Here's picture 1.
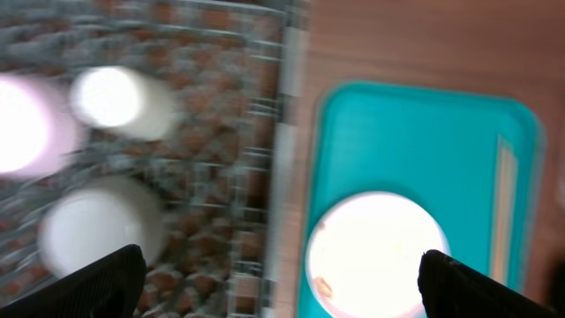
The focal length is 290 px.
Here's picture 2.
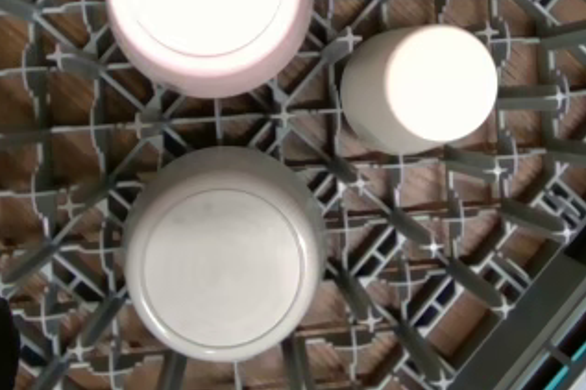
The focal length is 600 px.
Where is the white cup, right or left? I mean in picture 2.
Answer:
right
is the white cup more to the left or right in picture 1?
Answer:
left
